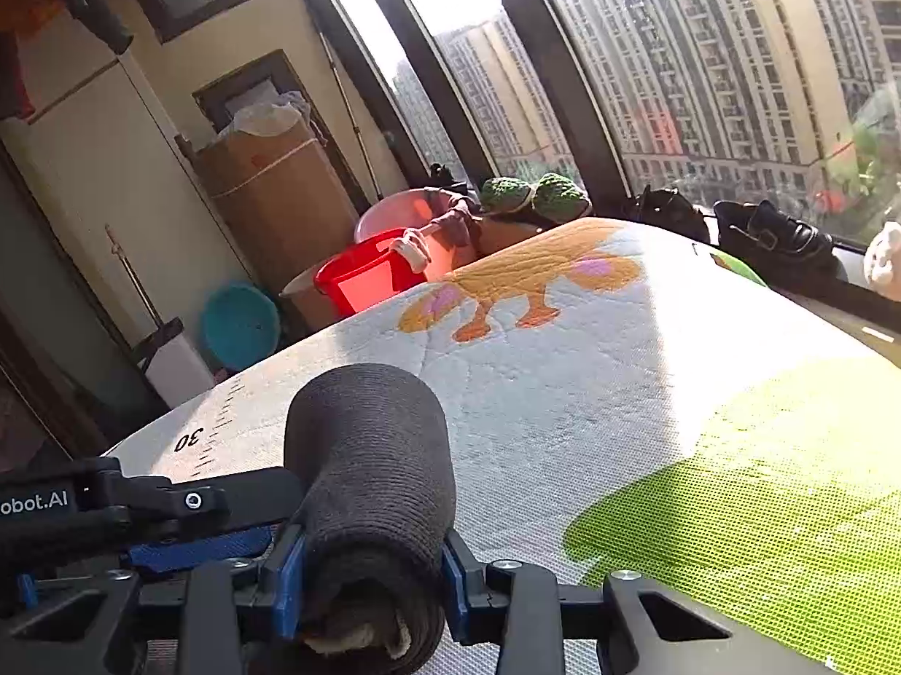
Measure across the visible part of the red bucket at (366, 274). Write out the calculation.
Physical span ≈ 24.7 cm
Opposite edges: (324, 293), (402, 257)
Span in pixels = √((402 − 324)² + (293 − 257)²) = 86 px
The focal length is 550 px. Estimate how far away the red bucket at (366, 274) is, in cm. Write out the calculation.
Depth = focal length × physical span / span in pixels = 550 × 24.7 / 86 = 158.0 cm
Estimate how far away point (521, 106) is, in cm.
131.3
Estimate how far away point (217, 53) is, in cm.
192.0
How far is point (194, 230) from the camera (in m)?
2.120
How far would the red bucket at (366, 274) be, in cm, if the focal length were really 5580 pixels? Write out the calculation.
Depth = focal length × physical span / span in pixels = 5580 × 24.7 / 86 = 1602.6 cm
